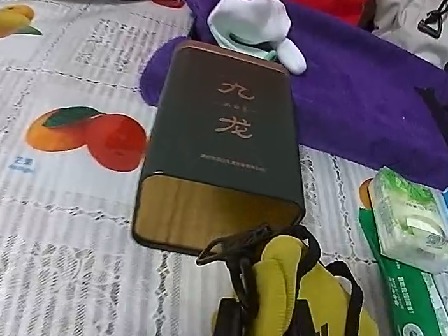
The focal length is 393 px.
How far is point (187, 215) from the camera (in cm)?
18.9
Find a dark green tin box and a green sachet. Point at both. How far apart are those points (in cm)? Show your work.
Dark green tin box: at (220, 138), depth ~ 18.8 cm
Green sachet: at (415, 304), depth ~ 24.0 cm
Offset in the image plane ~ 15.5 cm
Depth offset = 24.0 - 18.8 = 5.2 cm
Distance = sqrt(offset in the image plane**2 + depth offset**2) = sqrt(15.5**2 + 5.2**2) = 16.3 cm
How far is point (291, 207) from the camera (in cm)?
18.5
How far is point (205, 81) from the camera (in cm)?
21.2
